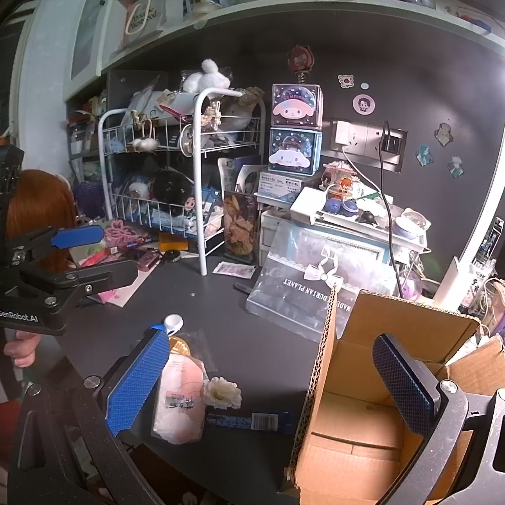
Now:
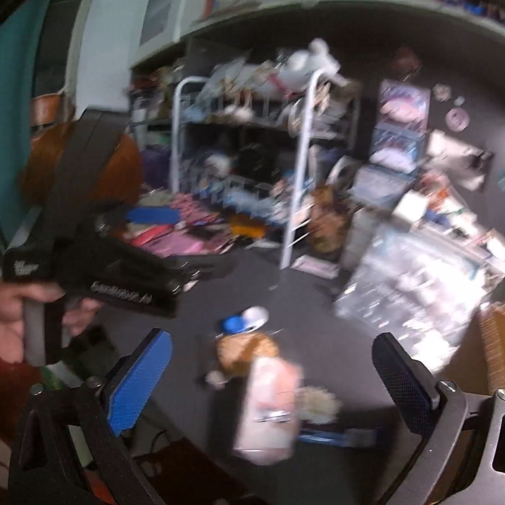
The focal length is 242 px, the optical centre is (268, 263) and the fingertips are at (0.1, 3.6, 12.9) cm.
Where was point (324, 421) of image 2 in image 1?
[225, 407]
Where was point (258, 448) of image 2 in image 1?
[169, 430]
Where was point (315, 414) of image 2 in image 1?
[217, 400]
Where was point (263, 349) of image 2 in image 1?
[178, 348]
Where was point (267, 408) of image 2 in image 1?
[175, 396]
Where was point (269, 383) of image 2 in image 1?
[176, 376]
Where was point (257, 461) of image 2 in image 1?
[170, 440]
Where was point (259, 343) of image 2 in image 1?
[177, 343]
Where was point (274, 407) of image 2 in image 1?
[180, 396]
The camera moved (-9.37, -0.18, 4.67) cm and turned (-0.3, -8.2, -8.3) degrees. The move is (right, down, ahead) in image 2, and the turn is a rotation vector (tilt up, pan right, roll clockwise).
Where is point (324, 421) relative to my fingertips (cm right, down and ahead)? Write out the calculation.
Match in image 1: (225, 407)
Lens distortion: too large to triangulate
Depth by eye ≈ 20.8 cm
Right of the camera ≈ 5.8 cm
Down from the camera ≈ 16.5 cm
Offset = (right, down, depth) - fingertips = (5.8, 16.5, 20.8) - (0.1, 3.6, 12.9) = (5.7, 12.9, 7.9) cm
Between the fingers? no
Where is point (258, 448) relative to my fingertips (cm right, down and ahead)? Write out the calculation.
Match in image 1: (169, 430)
Lens distortion: too large to triangulate
Depth by eye ≈ 17.1 cm
Right of the camera ≈ -0.9 cm
Down from the camera ≈ 16.8 cm
Offset = (right, down, depth) - fingertips = (-0.9, 16.8, 17.1) - (0.1, 3.6, 12.9) = (-1.0, 13.2, 4.2) cm
Between the fingers? no
